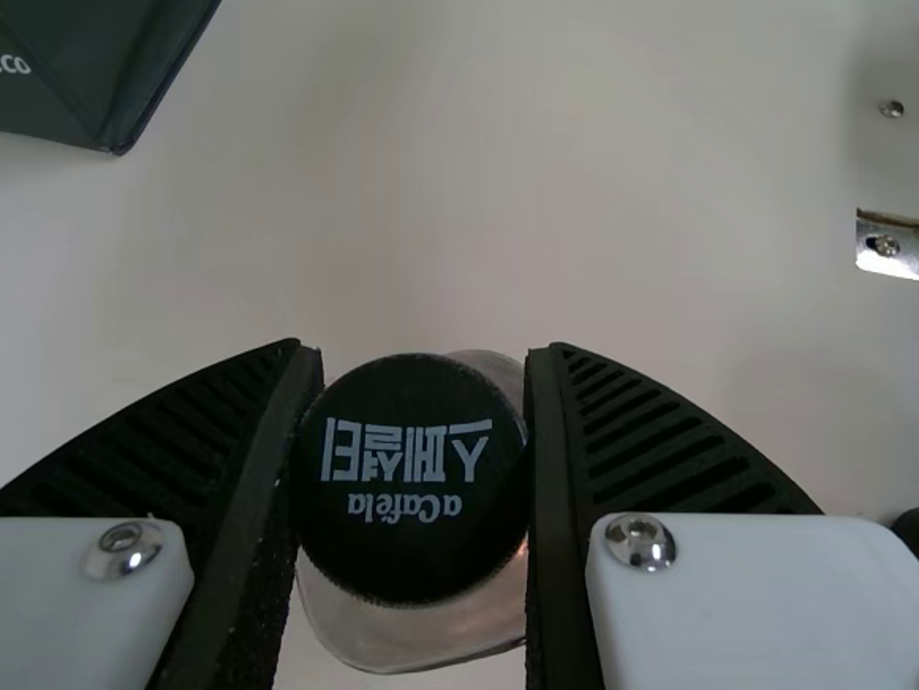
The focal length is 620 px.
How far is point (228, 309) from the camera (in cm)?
32.3
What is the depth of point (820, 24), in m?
0.395
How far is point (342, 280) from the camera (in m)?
0.328
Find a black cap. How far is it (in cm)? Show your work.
Location: (408, 461)
Edge pixels: (401, 355), (420, 601)
Span in pixels = √((420 - 401)² + (601 - 355)²) = 247 px
Actual span ≈ 3.8 cm
Distance = focal length · actual span / span in pixels = 620 · 3.8 / 247 = 9.5 cm
